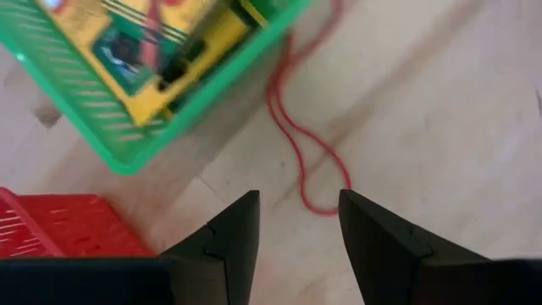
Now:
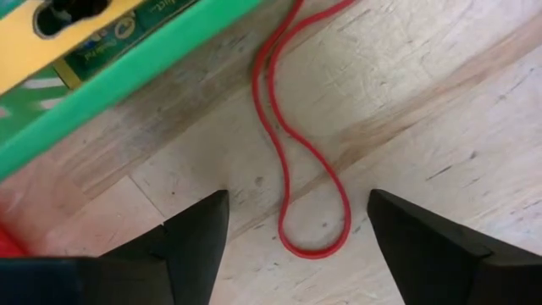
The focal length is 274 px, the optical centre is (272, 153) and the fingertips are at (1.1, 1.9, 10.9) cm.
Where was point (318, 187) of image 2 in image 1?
[323, 163]
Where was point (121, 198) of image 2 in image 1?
[194, 193]
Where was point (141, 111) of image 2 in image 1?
[203, 133]
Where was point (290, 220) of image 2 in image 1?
[308, 190]
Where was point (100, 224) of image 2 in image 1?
[182, 215]
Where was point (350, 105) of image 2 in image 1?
[332, 104]
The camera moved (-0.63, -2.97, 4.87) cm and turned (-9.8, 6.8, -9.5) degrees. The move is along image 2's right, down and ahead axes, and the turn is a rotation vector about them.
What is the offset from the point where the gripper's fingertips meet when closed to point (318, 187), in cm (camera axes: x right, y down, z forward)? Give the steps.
Match in image 1: (323, 163)
Lens distortion: small
Corrected for the turn = (323, 163) rotated by (9.8, -6.8, 9.5) degrees = (292, 122)
Parallax in y = 122 − 187 = -65 px
Pixels from centre = 122 − 153 = -31 px
Depth = (focal length × move down − pixels from centre × move ahead) / parallax = (274 × (-2.97) − (-31) × 4.87) / (-65) = (-813.78 − (-150.97)) / (-65) = -662.81 / (-65) = 10.2 cm
Right of the camera = (x − centre x) × depth / focal length = (318 − 272) × 10.2 / 274 = 1.7 cm
Down from the camera = (y − centre y) × depth / focal length = (187 − 153) × 10.2 / 274 = 1.3 cm
From the fingertips = (right, down, depth) − fingertips = (1.7, 1.3, 10.2) − (1.1, 1.9, 10.9) = (0.6, -0.6, -0.7) cm
Is that point where the fingertips would close? yes
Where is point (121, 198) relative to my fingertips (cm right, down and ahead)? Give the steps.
Match in image 1: (194, 193)
Lens distortion: small
Corrected for the turn = (194, 193) rotated by (9.8, -6.8, 9.5) degrees = (156, 130)
Parallax in y = 130 − 198 = -68 px
Pixels from centre = 130 − 153 = -23 px
Depth = (focal length × move down − pixels from centre × move ahead) / parallax = (274 × (-2.97) − (-23) × 4.87) / (-68) = (-813.78 − (-112.01)) / (-68) = -701.77 / (-68) = 10.3 cm
Right of the camera = (x − centre x) × depth / focal length = (121 − 272) × 10.3 / 274 = -5.7 cm
Down from the camera = (y − centre y) × depth / focal length = (198 − 153) × 10.3 / 274 = 1.7 cm
From the fingertips = (right, down, depth) − fingertips = (-5.7, 1.7, 10.3) − (1.1, 1.9, 10.9) = (-6.8, -0.2, -0.6) cm
Is that point where the fingertips would close? no
